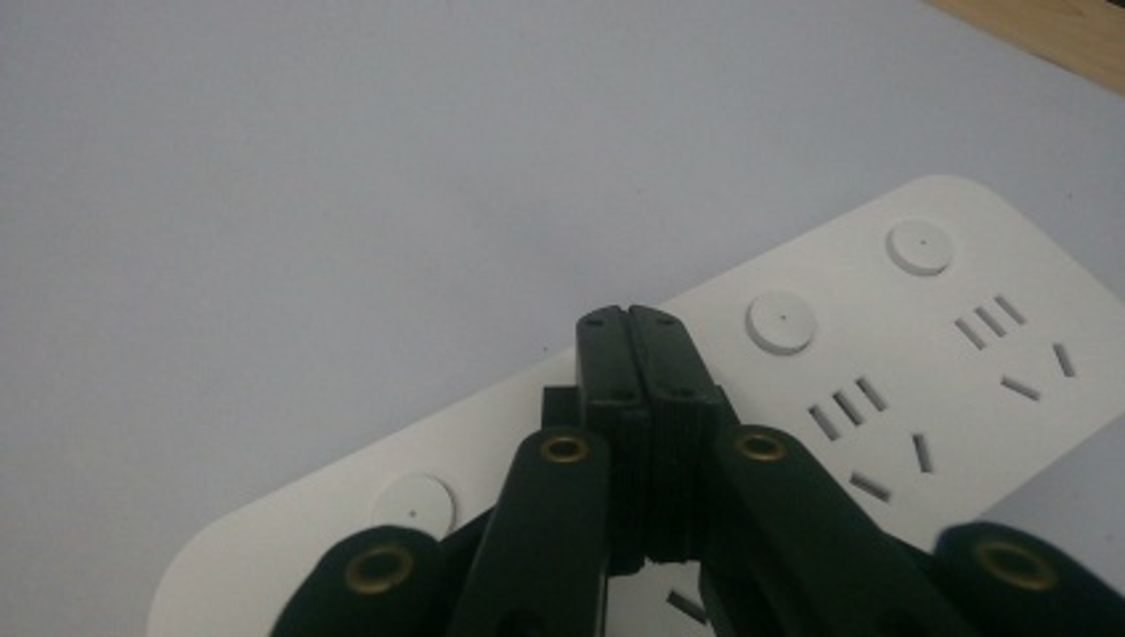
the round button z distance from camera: 12 cm
